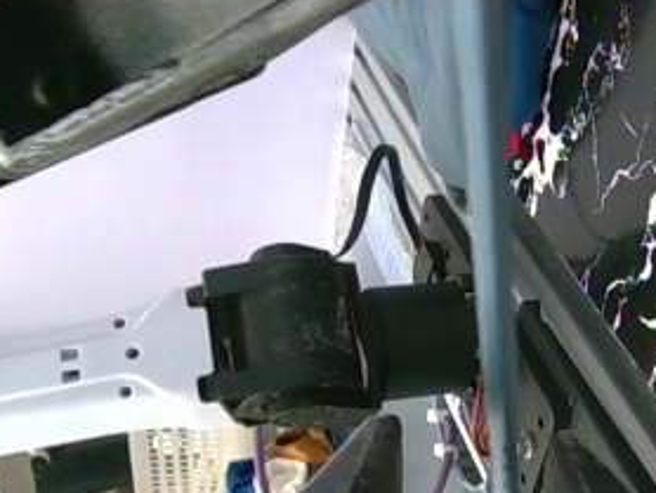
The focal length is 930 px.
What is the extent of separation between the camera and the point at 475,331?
1.592ft

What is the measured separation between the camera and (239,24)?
127 millimetres

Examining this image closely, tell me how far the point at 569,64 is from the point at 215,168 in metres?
0.424

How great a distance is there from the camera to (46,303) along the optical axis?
0.820 meters

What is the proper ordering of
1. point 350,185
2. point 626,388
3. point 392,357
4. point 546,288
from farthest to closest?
point 350,185
point 392,357
point 546,288
point 626,388

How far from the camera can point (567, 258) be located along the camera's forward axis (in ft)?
1.383

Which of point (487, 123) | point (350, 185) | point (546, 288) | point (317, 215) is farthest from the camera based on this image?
point (317, 215)

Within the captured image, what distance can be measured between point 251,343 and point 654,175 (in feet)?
0.667

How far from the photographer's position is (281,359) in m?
0.440

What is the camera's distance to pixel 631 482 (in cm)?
37.2

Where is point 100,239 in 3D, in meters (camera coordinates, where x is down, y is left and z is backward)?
(-0.004, 0.184, -0.798)

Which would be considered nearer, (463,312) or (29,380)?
(29,380)

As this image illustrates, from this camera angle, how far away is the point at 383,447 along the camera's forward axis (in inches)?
5.05

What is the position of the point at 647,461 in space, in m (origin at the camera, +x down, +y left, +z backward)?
(0.090, -0.134, -0.369)

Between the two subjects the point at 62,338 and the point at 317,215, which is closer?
the point at 62,338

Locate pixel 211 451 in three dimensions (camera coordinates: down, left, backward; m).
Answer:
(0.199, 0.111, -0.907)

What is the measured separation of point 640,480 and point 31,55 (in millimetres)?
307

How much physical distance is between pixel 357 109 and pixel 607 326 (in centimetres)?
40.4

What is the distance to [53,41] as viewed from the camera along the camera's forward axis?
0.150m

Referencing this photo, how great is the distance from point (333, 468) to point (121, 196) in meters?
0.683

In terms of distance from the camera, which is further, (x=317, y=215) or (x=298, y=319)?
(x=317, y=215)

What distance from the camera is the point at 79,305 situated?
831 mm

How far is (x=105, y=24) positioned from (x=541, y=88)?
1.054ft
